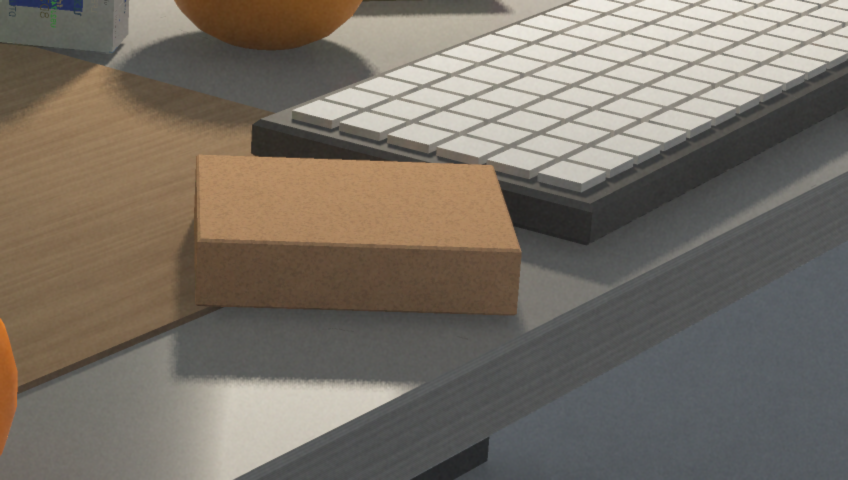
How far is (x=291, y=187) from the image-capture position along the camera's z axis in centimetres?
85.2

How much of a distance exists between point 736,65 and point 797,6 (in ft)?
0.32

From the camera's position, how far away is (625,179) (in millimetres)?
902

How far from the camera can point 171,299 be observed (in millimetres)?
815

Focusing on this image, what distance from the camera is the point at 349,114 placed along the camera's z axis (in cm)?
94.0

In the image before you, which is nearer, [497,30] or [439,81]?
[439,81]

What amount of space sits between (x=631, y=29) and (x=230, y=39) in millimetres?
152

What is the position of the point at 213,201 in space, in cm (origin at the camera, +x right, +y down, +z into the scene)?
(-6.3, -1.1, 83.5)

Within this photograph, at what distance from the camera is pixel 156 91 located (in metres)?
1.01

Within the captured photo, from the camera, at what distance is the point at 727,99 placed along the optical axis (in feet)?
3.23

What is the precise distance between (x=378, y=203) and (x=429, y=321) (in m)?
0.05

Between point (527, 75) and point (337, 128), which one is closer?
point (337, 128)

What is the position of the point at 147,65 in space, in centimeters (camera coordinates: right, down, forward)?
(-10.3, -6.5, 104.5)

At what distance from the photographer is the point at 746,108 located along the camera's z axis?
984 mm

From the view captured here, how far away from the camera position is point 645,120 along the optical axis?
960 mm

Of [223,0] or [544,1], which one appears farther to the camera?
[544,1]

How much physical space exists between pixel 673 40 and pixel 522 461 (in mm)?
1337
